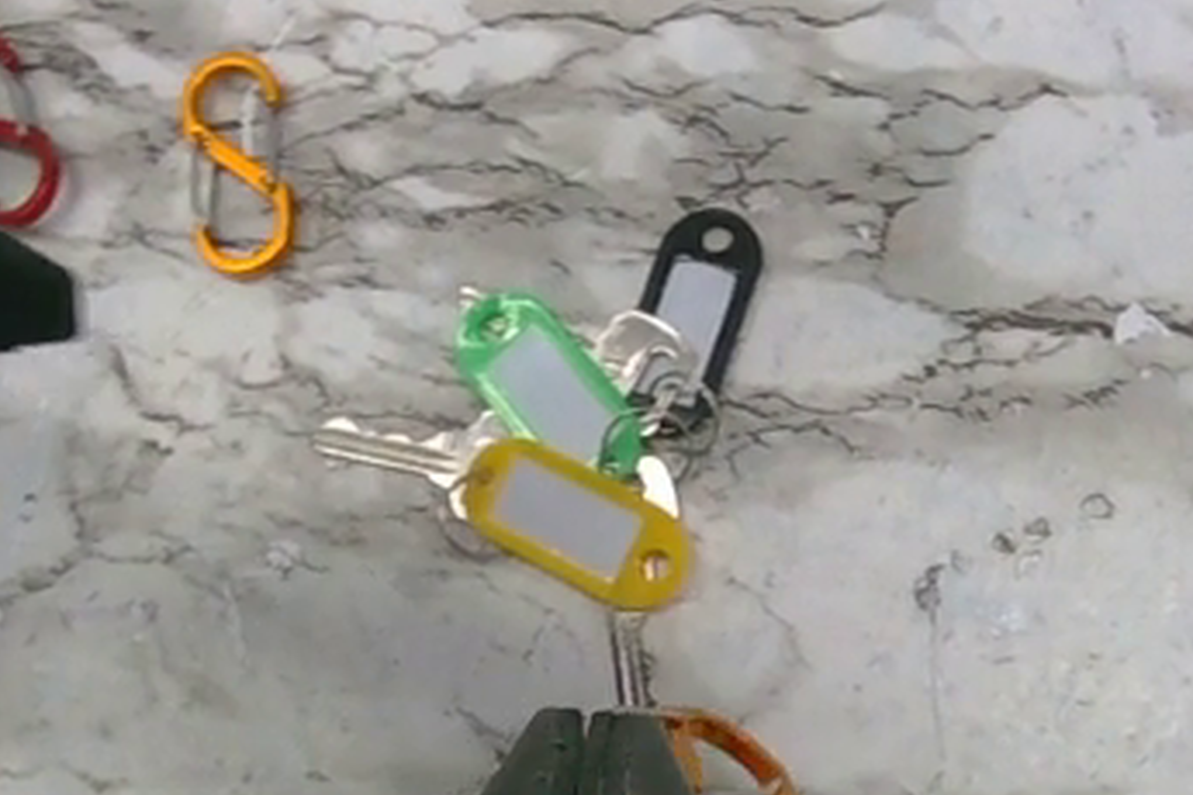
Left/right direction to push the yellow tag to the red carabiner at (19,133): left.
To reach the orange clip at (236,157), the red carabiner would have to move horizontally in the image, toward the right.
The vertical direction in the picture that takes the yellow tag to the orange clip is up.
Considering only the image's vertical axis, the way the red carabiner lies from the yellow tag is up.
